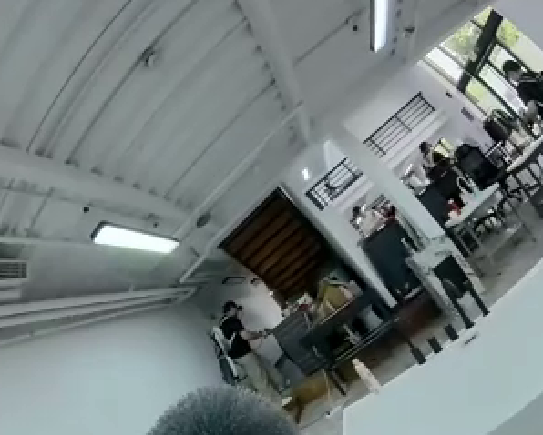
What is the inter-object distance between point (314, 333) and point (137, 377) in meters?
2.102

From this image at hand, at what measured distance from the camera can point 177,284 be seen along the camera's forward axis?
3768 millimetres

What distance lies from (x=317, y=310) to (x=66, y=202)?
2935 millimetres

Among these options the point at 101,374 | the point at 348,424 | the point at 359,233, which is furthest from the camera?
the point at 359,233

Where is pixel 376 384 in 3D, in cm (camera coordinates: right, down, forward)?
(56.2, 78.2, 119.7)

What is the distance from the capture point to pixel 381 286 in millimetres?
3416

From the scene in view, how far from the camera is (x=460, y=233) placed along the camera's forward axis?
3.202m

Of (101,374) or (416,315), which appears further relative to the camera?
(416,315)

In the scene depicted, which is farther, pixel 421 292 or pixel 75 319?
pixel 421 292

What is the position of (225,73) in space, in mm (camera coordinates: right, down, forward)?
(-333, -1196, 2289)

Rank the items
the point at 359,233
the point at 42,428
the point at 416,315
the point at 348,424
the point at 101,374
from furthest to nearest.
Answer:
the point at 359,233 > the point at 416,315 > the point at 101,374 > the point at 42,428 > the point at 348,424

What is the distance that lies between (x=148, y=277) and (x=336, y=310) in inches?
97.37

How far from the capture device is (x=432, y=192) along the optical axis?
11.333 feet

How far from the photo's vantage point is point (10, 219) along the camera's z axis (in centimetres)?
146.8

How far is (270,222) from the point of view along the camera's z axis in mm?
4355

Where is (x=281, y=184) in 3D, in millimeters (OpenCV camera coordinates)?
(145, -468, 4129)

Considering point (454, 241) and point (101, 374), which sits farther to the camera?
point (454, 241)

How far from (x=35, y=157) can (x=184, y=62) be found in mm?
1198

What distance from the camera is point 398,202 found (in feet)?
11.051

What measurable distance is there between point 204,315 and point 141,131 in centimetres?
309.9

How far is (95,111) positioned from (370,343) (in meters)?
3.310

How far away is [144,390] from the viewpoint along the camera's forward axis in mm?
2359

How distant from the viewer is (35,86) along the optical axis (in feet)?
3.949
